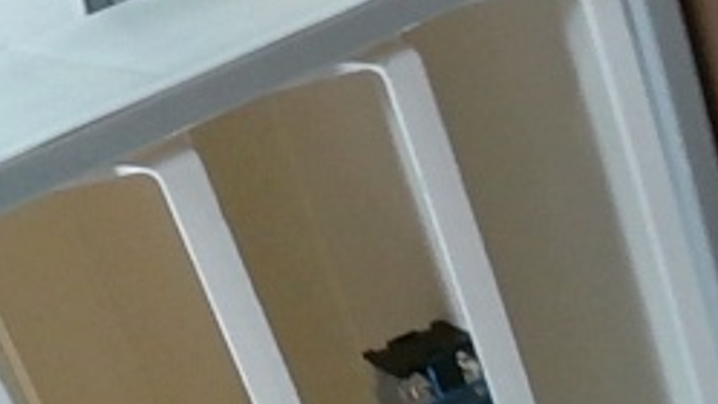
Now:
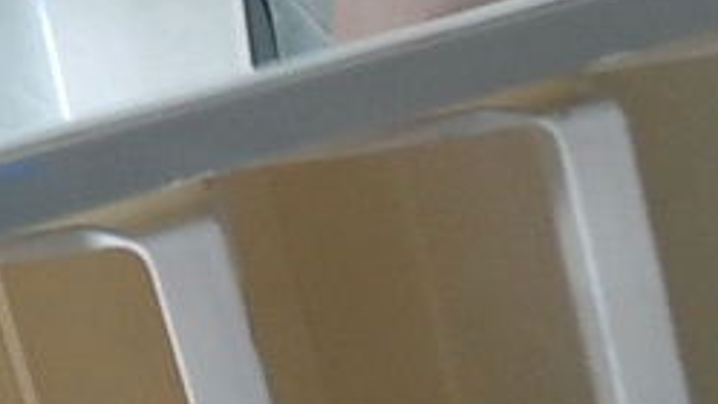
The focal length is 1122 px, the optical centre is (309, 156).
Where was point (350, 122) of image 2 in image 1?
[266, 85]
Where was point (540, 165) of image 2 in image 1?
[374, 92]
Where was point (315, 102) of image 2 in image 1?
[246, 76]
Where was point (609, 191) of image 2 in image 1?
[417, 103]
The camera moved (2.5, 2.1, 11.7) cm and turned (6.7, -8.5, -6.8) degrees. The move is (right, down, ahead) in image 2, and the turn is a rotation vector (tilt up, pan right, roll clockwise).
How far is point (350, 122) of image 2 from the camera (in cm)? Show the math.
In image 1: (266, 85)
Lens distortion: small
Without the rotation = (266, 85) rotated by (-6.7, 8.5, 6.8) degrees = (434, 222)
Disparity in y = 222 - 122 = 100 px
Pixels from centre = 222 - 156 = 66 px
Depth = (focal length * move down - pixels from centre * move ahead) / disparity = (1122 * 2.1 - 66 * 11.7) / 100 = (2356.2 - 772.2) / 100 = 1584 / 100 = 15.8 cm
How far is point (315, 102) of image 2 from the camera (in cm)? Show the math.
In image 1: (246, 76)
Lens distortion: small
Without the rotation = (246, 76) rotated by (-6.7, 8.5, 6.8) degrees = (415, 210)
Disparity in y = 210 - 102 = 108 px
Pixels from centre = 210 - 156 = 54 px
Depth = (focal length * move down - pixels from centre * move ahead) / disparity = (1122 * 2.1 - 54 * 11.7) / 108 = (2356.2 - 631.8) / 108 = 1724.4 / 108 = 16.0 cm
